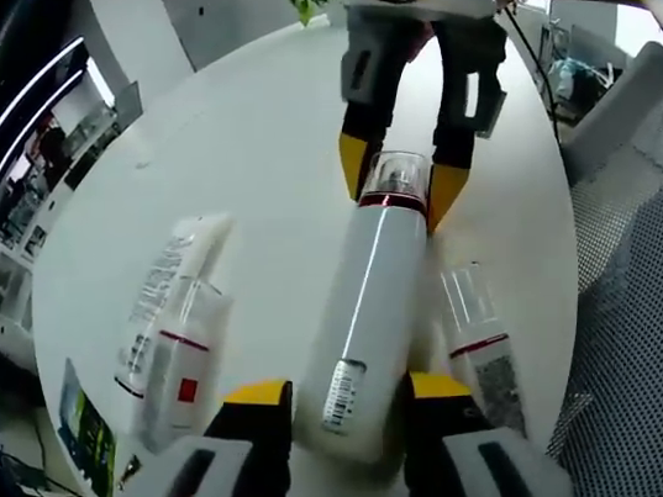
depth from camera for point (x=217, y=274)
A rough figure will do. -> approximately 0.18 meters
between point (x=183, y=269) and point (x=305, y=160) which is further from camera -> point (x=305, y=160)
What's the distance to point (x=309, y=280) from the camera position? A rough figure will do. -> approximately 0.16 meters
which one closer to camera, point (x=231, y=165) or point (x=420, y=242)? -> point (x=420, y=242)
Tell me the distance from the viewpoint to point (x=384, y=402). A rough figure will do. -> approximately 0.09 meters
If I drew a straight line from point (x=231, y=165) to point (x=309, y=280), how long would it be? A rough figure will do. -> approximately 0.18 meters
